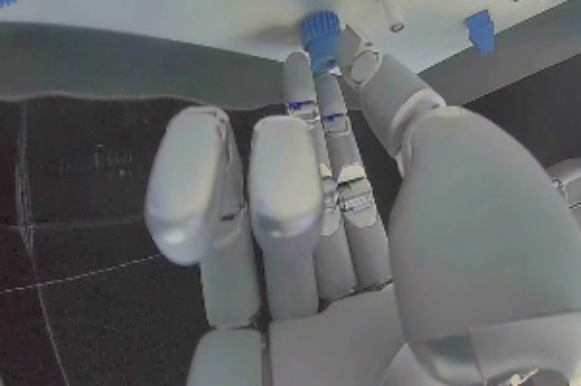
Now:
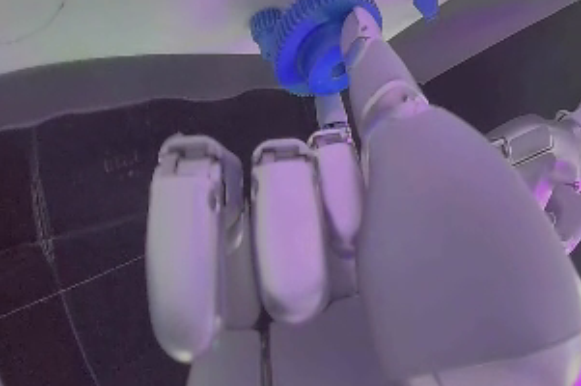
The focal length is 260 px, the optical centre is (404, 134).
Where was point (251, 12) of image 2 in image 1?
[305, 12]
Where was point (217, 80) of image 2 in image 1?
[242, 87]
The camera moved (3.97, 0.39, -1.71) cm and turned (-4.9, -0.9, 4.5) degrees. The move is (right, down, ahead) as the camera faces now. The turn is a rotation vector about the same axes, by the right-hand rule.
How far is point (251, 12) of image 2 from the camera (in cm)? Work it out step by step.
Match in image 1: (305, 12)
Lens distortion: too large to triangulate
Depth ≈ 13.4 cm
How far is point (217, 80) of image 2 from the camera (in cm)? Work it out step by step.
Match in image 1: (242, 87)
Lens distortion: too large to triangulate
Depth ≈ 18.3 cm
